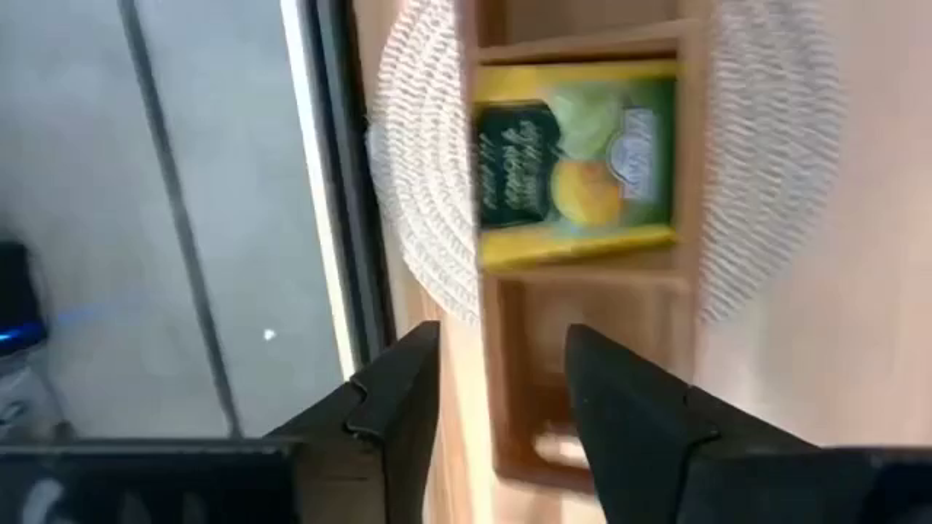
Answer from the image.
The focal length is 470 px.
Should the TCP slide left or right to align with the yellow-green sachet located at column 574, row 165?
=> That's right.
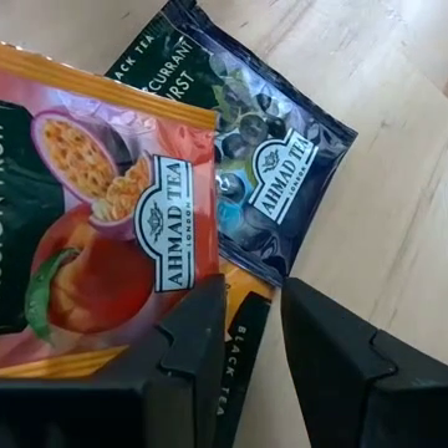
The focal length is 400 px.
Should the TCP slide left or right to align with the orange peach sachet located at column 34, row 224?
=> That's left.
